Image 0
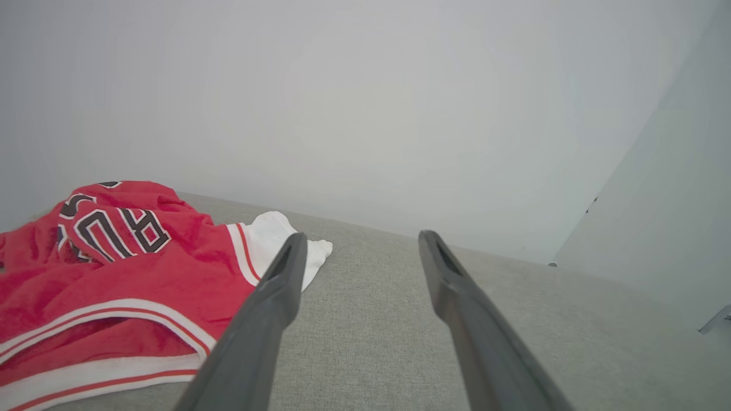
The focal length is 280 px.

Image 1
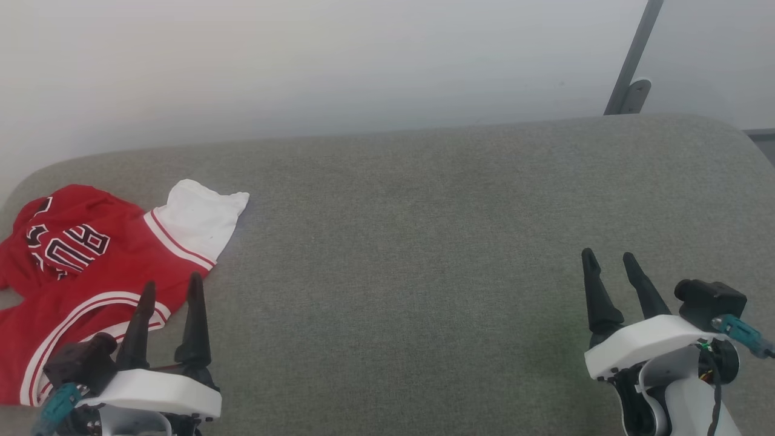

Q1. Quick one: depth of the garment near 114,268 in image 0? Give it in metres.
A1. Approximately 0.213 metres.

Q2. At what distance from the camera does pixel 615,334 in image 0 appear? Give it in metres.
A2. Approximately 0.329 metres.

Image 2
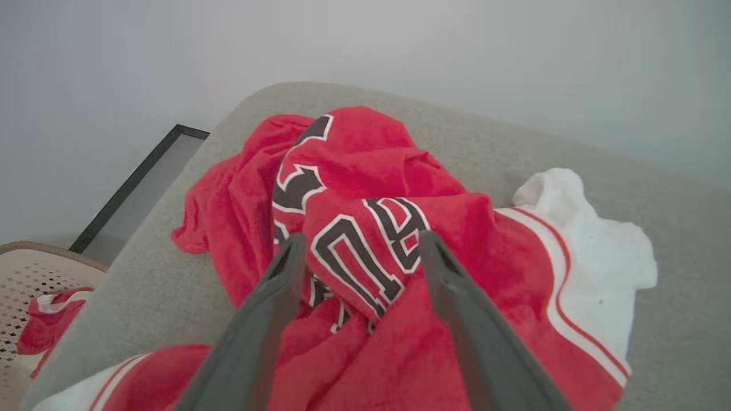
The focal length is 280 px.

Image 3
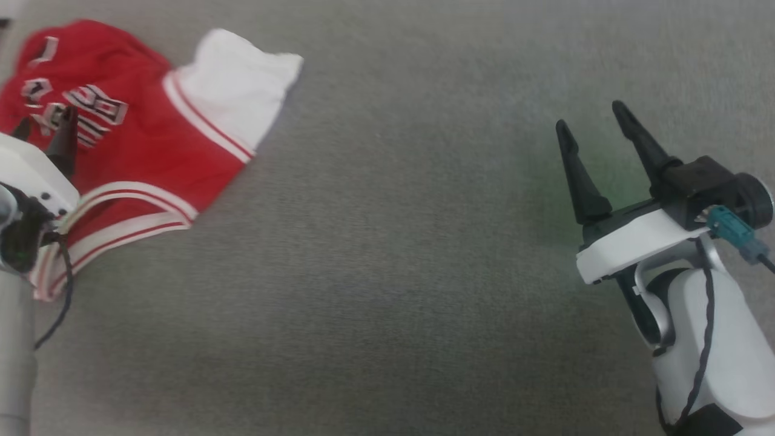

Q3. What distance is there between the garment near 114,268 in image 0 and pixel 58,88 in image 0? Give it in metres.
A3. Approximately 0.460 metres.

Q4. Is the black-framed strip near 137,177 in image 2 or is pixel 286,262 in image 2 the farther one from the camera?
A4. The black-framed strip near 137,177 in image 2.

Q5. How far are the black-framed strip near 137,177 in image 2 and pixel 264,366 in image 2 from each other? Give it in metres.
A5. Approximately 0.709 metres.

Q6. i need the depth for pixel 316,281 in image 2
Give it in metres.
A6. Approximately 0.144 metres.

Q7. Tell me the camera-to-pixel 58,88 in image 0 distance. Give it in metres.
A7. Approximately 0.441 metres.

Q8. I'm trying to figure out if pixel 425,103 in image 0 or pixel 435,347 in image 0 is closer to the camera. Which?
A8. Pixel 435,347 in image 0.

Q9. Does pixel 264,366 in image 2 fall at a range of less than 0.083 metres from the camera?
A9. Yes.

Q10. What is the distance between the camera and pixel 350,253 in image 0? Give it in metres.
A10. Approximately 0.363 metres.

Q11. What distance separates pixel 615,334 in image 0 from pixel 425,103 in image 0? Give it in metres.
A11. Approximately 0.447 metres.

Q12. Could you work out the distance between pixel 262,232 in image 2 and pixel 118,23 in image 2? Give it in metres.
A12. Approximately 0.534 metres.

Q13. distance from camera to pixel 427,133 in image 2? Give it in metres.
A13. Approximately 0.273 metres.

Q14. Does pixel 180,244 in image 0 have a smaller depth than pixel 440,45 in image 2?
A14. Yes.

